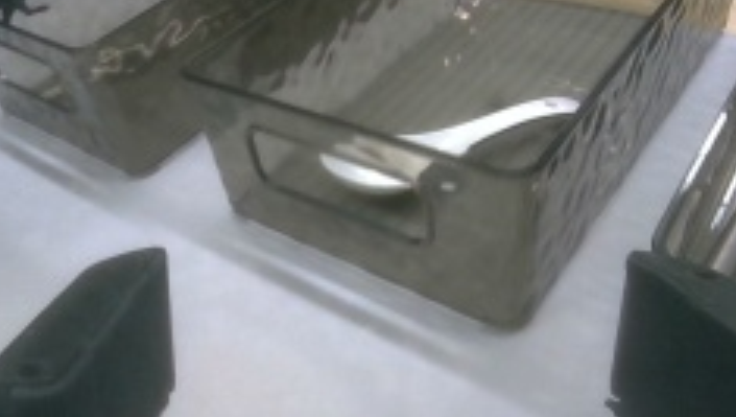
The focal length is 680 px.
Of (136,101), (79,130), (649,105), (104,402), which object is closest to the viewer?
(104,402)

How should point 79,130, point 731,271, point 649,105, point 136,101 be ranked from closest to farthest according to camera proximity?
point 731,271 → point 649,105 → point 136,101 → point 79,130

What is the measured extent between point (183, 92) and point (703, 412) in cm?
31.7

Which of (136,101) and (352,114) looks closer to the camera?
(136,101)

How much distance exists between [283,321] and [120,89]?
0.142m

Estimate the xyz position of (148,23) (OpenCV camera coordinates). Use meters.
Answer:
(-0.104, -0.087, 0.321)

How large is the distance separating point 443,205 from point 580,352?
7.5 cm

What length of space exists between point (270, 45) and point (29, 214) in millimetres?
153

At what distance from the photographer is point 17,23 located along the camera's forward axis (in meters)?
0.415

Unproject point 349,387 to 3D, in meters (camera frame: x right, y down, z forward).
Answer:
(-0.007, 0.065, 0.244)

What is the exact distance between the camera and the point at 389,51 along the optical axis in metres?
0.395

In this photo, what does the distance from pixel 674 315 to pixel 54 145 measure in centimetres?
37.4

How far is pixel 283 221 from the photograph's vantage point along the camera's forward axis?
0.297 m

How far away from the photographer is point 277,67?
0.319 m

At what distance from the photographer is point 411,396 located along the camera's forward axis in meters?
0.238

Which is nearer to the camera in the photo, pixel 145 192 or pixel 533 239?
pixel 533 239

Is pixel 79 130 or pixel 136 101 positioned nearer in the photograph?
pixel 136 101

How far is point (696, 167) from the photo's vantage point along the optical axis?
194 mm

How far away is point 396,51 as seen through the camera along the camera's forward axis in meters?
0.401

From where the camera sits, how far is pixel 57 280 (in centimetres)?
30.1

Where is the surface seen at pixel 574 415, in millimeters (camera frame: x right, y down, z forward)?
(68, 69, 226)

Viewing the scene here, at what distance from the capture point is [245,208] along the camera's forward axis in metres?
0.310

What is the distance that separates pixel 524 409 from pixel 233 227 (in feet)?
0.512
